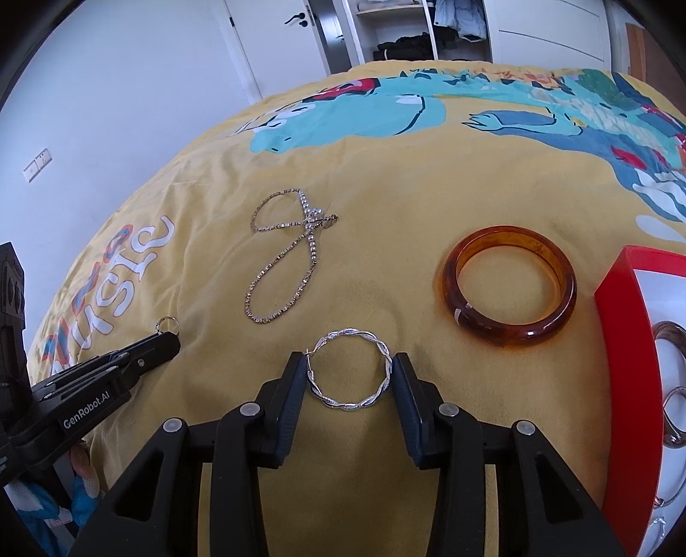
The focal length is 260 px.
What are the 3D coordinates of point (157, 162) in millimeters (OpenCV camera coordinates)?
(-1197, -816, 1180)

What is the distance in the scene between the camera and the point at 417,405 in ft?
0.262

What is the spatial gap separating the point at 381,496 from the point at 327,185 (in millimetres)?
214

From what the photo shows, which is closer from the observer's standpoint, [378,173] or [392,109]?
[378,173]

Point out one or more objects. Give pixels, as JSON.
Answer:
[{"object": "red jewelry box", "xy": [618, 326]}, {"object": "chain necklace", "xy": [285, 266]}, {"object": "twisted silver hoop earring", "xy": [350, 371]}, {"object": "amber bangle", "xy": [510, 289]}]

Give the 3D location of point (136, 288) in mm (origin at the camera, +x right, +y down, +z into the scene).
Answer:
(-213, -4, 202)

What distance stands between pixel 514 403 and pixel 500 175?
169mm

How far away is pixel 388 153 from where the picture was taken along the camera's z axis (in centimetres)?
21.9

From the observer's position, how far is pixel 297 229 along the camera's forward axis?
184 mm

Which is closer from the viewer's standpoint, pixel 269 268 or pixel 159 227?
pixel 269 268

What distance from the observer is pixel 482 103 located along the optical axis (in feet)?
0.936

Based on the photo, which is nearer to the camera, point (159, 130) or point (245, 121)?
point (245, 121)

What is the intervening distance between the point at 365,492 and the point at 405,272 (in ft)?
0.360

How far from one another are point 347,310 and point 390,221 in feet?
0.225

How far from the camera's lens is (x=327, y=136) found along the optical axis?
28.9 cm

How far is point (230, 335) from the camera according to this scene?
5.67 inches

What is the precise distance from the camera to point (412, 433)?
7.4 centimetres

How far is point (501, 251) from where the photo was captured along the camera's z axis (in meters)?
0.135
